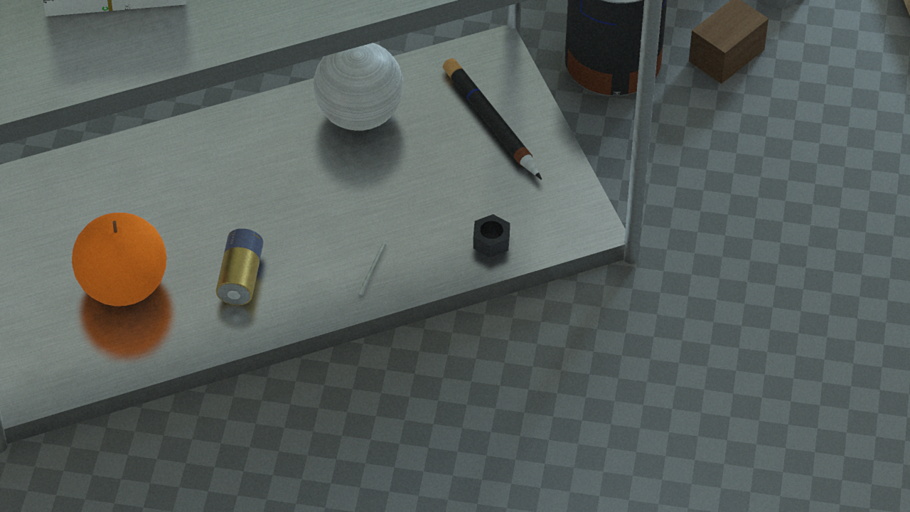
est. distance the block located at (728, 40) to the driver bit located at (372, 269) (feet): 1.1
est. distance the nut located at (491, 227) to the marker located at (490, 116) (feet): 0.3
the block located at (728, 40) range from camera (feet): 7.2
